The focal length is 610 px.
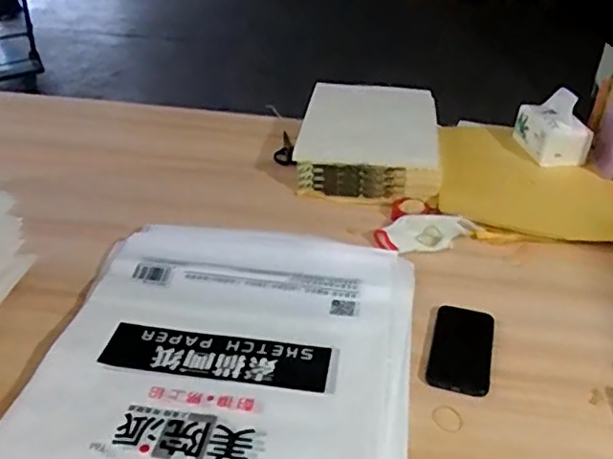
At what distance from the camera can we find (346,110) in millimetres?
1185

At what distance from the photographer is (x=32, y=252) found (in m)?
0.927

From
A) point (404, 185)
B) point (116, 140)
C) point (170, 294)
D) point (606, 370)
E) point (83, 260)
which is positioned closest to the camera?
point (606, 370)

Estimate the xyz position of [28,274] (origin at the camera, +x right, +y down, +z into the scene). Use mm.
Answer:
(-408, 67, 889)

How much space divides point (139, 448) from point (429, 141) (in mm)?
738

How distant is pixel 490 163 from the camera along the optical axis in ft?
3.880

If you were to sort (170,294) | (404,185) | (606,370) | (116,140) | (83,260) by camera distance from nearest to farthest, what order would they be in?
1. (606,370)
2. (170,294)
3. (83,260)
4. (404,185)
5. (116,140)

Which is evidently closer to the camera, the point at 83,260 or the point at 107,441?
the point at 107,441

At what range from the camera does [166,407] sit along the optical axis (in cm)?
69.0

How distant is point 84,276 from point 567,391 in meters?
0.683

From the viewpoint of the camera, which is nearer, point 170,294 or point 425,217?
point 170,294

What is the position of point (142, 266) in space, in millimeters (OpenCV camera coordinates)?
(-235, 53, 871)

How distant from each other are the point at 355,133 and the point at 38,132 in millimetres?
663

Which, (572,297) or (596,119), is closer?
(572,297)

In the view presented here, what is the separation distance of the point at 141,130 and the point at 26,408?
26.72 inches

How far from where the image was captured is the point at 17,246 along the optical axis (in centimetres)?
89.3

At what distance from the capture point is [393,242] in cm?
95.6

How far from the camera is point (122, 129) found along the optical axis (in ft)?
4.046

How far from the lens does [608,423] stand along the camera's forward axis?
70.2 cm

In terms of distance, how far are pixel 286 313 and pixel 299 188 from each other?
0.330 meters

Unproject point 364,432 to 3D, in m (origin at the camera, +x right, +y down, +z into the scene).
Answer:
(0.064, 0.222, 0.663)

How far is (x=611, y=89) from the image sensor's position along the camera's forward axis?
1176 millimetres

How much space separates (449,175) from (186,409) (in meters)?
0.724
